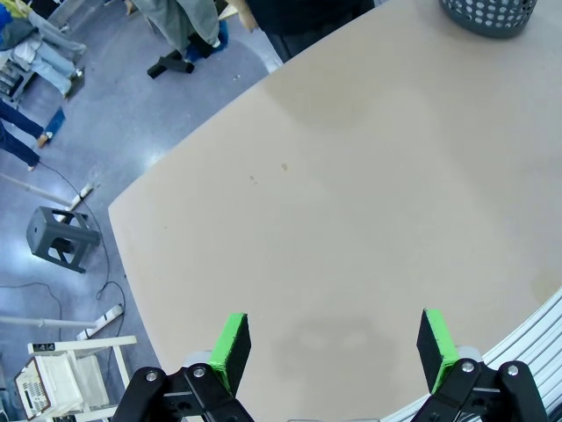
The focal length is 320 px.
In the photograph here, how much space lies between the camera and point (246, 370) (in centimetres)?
44.3

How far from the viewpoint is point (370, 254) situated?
42.5 centimetres

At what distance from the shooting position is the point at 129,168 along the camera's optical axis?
1859 mm

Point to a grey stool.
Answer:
[57,238]

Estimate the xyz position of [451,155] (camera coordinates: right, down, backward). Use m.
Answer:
(0.252, -0.088, -0.413)

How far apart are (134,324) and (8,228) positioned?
7.266 ft

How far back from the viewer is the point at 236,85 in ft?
5.640

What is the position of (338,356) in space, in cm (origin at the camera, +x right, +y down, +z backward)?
(8.1, 19.5, -40.5)

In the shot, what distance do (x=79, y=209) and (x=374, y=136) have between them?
218.7 cm

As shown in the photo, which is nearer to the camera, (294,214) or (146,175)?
(294,214)

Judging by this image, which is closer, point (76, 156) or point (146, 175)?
point (146, 175)

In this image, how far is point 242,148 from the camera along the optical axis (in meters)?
0.540

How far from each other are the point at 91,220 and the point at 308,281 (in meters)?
1.948

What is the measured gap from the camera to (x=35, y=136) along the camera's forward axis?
2307mm

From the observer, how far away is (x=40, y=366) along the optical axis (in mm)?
1012

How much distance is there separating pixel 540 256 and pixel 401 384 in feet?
0.869

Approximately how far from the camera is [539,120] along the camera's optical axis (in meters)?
0.369

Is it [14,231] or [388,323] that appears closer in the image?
[388,323]
